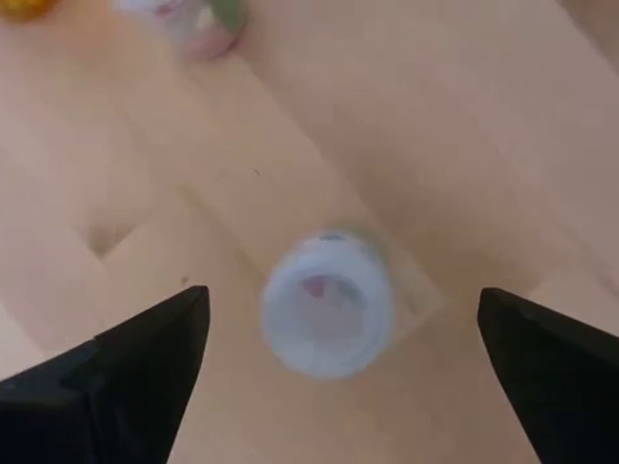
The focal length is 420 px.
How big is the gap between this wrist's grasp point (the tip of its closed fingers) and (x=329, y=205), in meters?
0.046

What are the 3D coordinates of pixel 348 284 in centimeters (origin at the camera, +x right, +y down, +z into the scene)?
(1.1, 1.5, 12.1)

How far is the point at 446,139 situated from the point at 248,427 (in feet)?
0.412

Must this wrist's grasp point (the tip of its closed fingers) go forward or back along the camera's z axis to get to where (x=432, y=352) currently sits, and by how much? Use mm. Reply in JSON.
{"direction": "forward", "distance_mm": 35}

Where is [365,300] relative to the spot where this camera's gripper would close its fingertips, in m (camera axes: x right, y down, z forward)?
(0.005, 0.001, 0.011)

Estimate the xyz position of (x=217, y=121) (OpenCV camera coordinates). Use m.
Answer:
(-0.033, -0.039, 0.149)

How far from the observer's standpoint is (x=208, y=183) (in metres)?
0.151

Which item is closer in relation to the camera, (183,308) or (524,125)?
(183,308)

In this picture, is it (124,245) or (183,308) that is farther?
(124,245)

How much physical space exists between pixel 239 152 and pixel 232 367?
7.9 cm

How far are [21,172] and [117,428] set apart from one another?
5.49 inches

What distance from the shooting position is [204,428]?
159 mm

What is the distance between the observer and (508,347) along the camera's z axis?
3.90 inches

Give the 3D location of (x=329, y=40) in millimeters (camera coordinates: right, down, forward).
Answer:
(7, -65, 141)

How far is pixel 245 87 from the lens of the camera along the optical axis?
14.6 centimetres

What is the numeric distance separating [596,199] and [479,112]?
0.047 m

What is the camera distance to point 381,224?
0.470 ft

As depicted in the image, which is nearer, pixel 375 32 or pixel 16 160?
pixel 375 32

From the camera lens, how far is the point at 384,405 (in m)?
0.148

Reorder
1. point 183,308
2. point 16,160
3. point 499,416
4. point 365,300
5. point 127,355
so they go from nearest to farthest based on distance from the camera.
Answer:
point 127,355 < point 183,308 < point 365,300 < point 499,416 < point 16,160

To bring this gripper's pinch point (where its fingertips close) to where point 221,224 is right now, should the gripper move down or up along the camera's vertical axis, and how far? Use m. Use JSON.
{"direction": "up", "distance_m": 0.021}

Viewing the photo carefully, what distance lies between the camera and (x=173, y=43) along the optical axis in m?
0.145

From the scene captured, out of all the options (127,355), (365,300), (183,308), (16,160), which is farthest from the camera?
(16,160)

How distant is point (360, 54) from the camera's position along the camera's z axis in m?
0.140

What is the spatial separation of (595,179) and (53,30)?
19.9 centimetres

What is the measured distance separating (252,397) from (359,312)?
63 mm

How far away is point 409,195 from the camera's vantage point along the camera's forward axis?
14.1 cm
